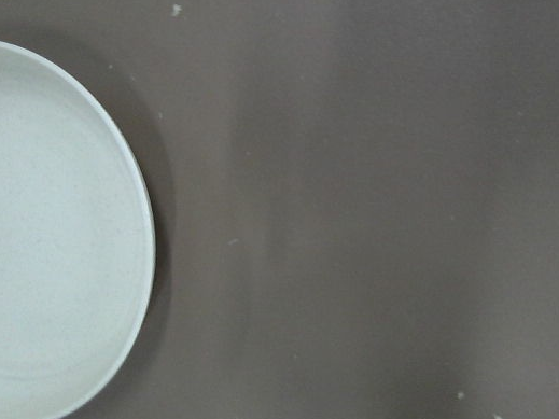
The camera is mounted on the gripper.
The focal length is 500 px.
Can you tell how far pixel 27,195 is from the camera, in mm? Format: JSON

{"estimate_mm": 282}

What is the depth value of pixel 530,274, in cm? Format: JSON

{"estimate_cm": 21.8}

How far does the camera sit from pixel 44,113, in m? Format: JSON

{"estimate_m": 0.271}

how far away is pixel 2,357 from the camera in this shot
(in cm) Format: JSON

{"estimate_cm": 29.4}

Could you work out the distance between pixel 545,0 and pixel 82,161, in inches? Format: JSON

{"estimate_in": 9.3}

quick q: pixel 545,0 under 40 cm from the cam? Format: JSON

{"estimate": true}

